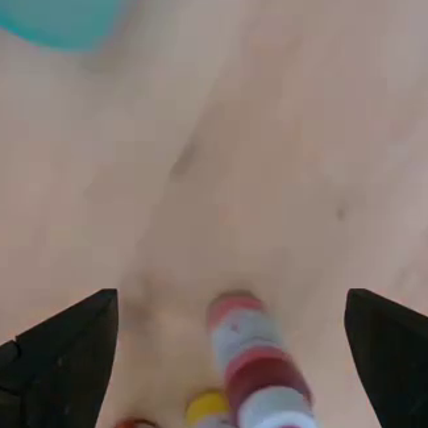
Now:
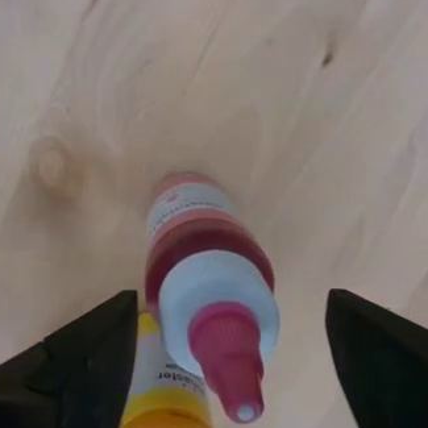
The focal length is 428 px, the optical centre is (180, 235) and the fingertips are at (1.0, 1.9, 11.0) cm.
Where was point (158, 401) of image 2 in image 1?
out of view
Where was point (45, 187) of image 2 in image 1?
[130, 305]
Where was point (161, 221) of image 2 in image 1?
[231, 350]
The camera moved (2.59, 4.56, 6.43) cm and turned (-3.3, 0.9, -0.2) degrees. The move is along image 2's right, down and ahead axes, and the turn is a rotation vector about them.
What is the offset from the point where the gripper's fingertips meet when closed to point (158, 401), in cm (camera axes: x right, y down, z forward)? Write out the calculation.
Same point in image 1: out of view, so can't triangulate
Estimated depth ≈ 14.4 cm
Right of the camera = (x - centre x) * depth / focal length = (158 - 180) * 14.4 / 428 = -0.7 cm
Down from the camera = (y - centre y) * depth / focal length = (401 - 235) * 14.4 / 428 = 5.6 cm
From the fingertips = (right, down, depth) - fingertips = (-0.7, 5.6, 14.4) - (1.0, 1.9, 11.0) = (-1.7, 3.7, 3.4) cm
Is that point where the fingertips would close? no
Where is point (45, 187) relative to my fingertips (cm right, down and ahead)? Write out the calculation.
Same point in image 1: (130, 305)
Lens distortion: small
Without the rotation = (130, 305) rotated by (3.3, -0.9, 0.2) degrees = (123, 280)
Disparity in y = 280 - 187 = 93 px
Pixels from centre = 280 - 235 = 45 px
Depth = (focal length * move down - pixels from centre * move ahead) / disparity = (428 * 4.56 - 45 * 6.43) / 93 = (1951.68 - 289.35) / 93 = 1662.33 / 93 = 17.9 cm
Right of the camera = (x - centre x) * depth / focal length = (45 - 180) * 17.9 / 428 = -5.6 cm
Down from the camera = (y - centre y) * depth / focal length = (187 - 235) * 17.9 / 428 = -2.0 cm
From the fingertips = (right, down, depth) - fingertips = (-5.6, -2.0, 17.9) - (1.0, 1.9, 11.0) = (-6.6, -3.9, 6.9) cm
Is that point where the fingertips would close? no
